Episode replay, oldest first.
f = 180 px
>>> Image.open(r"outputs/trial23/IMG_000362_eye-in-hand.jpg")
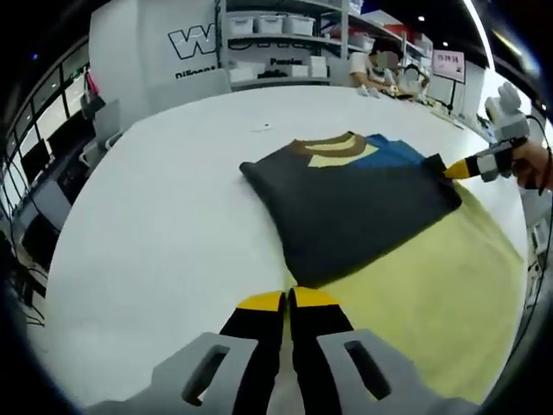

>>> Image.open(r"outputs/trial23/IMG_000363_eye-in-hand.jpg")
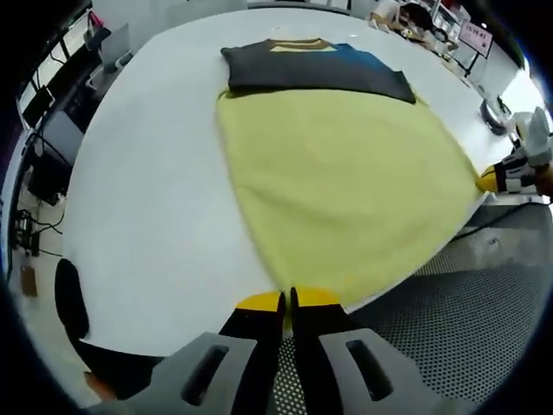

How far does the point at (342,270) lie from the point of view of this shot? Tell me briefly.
Roughly 121 mm.
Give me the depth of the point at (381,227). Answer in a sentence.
The depth is 133 mm.
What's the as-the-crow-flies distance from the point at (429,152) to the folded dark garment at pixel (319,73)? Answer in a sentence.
The distance is about 189 mm.
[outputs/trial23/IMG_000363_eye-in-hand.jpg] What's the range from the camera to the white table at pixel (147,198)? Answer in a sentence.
The camera is 139 mm from the white table at pixel (147,198).
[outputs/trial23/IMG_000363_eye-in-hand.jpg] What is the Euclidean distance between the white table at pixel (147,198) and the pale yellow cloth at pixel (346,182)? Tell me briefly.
Looks like 181 mm.
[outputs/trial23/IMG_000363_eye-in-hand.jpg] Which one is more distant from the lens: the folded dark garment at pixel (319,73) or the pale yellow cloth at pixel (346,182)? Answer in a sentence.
It would be the folded dark garment.
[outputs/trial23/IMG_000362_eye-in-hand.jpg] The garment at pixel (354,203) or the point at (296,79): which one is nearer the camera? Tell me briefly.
The garment at pixel (354,203).
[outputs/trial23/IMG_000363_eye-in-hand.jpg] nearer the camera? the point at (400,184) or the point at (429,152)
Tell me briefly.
The point at (400,184), by the look of it.
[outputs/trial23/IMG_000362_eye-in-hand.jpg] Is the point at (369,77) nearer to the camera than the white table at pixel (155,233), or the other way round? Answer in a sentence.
The white table at pixel (155,233) is closer to the camera.
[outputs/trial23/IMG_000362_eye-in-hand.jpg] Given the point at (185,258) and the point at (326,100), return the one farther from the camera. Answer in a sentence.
The point at (326,100) sits farther back.
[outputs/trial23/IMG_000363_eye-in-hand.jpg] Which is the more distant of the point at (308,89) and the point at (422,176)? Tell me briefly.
The point at (308,89).
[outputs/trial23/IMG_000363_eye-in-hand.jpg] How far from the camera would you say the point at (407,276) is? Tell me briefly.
123 mm or so.
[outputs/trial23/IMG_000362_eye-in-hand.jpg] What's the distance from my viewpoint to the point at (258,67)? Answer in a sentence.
The depth is 1717 mm.
